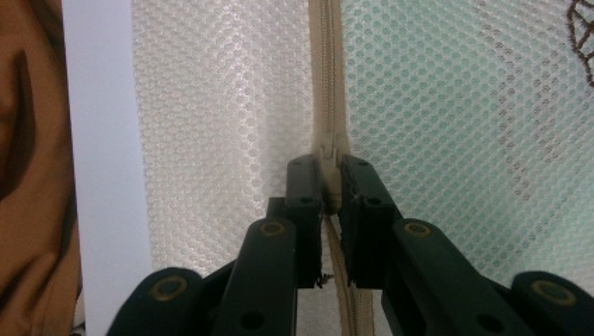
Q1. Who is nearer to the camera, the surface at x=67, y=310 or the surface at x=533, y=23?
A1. surface at x=533, y=23

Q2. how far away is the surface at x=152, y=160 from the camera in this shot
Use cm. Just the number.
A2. 13.3

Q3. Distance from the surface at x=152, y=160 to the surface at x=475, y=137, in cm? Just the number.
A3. 14.0

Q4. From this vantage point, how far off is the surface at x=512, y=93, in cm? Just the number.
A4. 12.7

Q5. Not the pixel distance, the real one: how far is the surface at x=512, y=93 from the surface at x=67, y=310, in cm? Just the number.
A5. 28.0

